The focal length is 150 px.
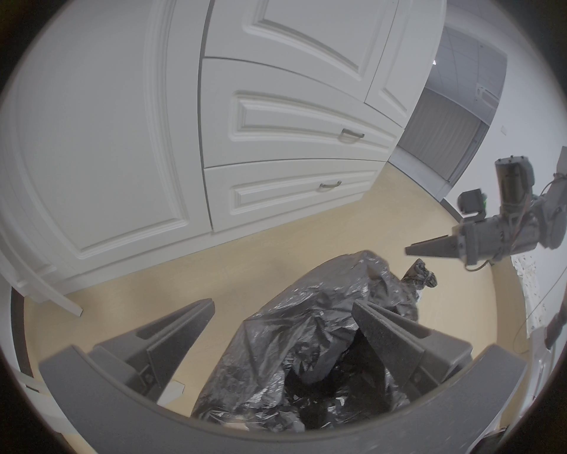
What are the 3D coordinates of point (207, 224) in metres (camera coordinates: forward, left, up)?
(0.354, 0.185, 0.007)

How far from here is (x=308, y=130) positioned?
30.8 centimetres

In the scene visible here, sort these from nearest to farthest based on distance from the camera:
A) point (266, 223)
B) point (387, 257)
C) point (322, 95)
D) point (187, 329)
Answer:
point (187, 329) < point (322, 95) < point (266, 223) < point (387, 257)

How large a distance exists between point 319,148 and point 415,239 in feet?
2.648

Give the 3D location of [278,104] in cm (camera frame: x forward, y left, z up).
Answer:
(23.3, 0.7, 22.3)

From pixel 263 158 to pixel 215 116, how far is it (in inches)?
5.20

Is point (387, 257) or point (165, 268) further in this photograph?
point (387, 257)

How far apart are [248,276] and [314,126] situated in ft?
1.362

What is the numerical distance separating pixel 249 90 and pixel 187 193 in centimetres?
21.7

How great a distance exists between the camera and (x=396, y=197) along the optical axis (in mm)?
1025

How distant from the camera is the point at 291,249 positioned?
0.501 metres

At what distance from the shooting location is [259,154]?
293 mm

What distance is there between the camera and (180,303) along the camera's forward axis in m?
0.314

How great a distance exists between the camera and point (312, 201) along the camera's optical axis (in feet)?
1.740

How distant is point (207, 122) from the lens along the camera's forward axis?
19.8 centimetres

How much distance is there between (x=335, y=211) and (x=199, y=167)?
0.602 metres

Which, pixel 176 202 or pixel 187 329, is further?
pixel 176 202

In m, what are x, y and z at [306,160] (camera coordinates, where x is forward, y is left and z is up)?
(0.376, -0.061, 0.172)

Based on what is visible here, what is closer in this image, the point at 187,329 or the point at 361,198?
the point at 187,329

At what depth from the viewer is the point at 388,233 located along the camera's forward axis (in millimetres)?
678

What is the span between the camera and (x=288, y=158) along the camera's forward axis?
0.341m

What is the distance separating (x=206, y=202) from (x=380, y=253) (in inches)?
26.21

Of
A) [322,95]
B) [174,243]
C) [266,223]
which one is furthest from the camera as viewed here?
[266,223]
